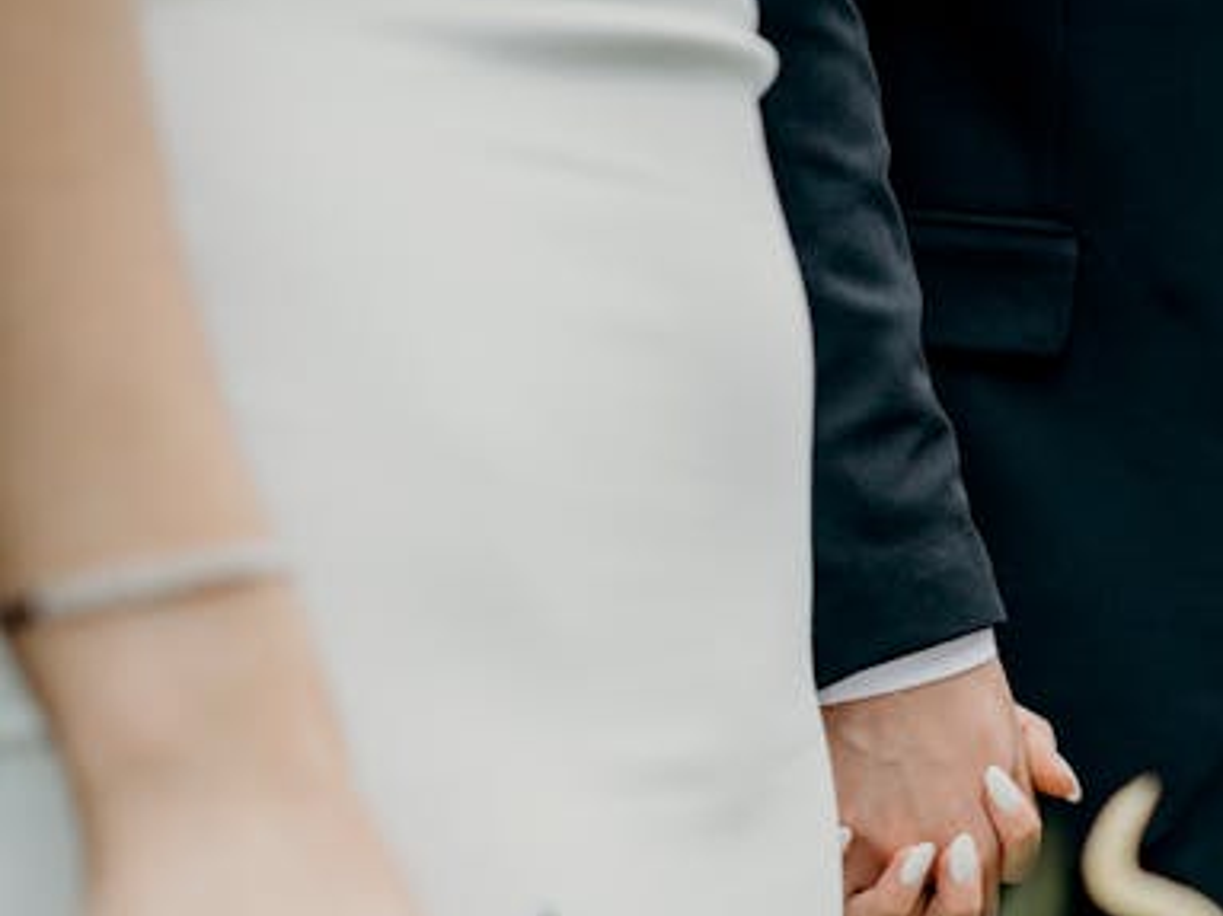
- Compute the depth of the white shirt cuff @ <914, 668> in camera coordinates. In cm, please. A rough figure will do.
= 151
